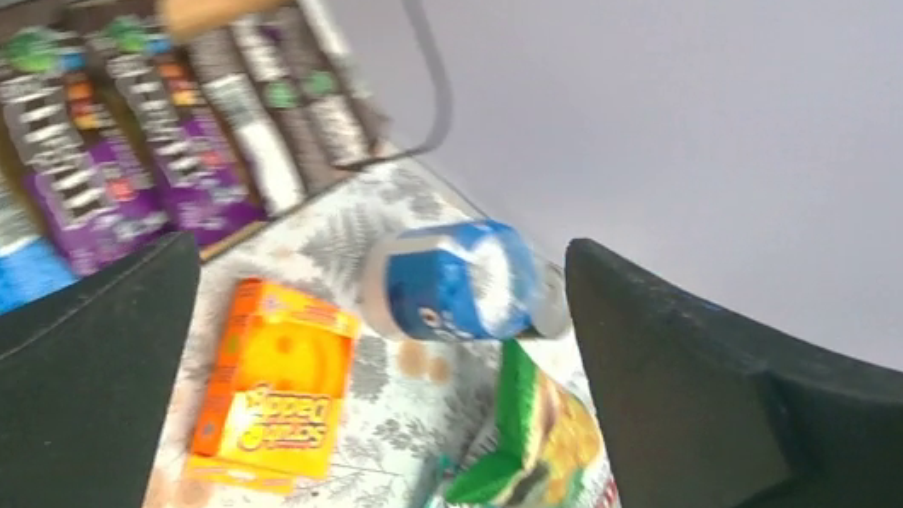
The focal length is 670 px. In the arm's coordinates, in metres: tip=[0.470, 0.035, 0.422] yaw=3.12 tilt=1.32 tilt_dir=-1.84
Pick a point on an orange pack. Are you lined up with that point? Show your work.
Orange pack: pixel (271, 408)
Going straight down, the gripper lands at: (57, 323)
Offset right in the picture ≈ 0.212 m
Offset up in the picture ≈ -0.035 m
Picture right, in the arm's axes = (cos(yaw), sin(yaw)) = (cos(3.12), sin(3.12)) = (-1.000, 0.022)
Picture up, in the arm's axes = (-sin(yaw), cos(yaw)) = (-0.022, -1.000)
Move = offset right * picture right + offset up * picture up = 0.212 * (-1.000, 0.022) + (-0.035) * (-0.022, -1.000) = (-0.211, 0.040) m
Target = tip + move = (0.470, 0.035) + (-0.211, 0.040) = (0.259, 0.075) m
Length of the move = sqrt((-0.211)^2 + 0.040^2) = 0.215 m
Lined up (within 0.02 m)? 0.215 >= 0.02, so no
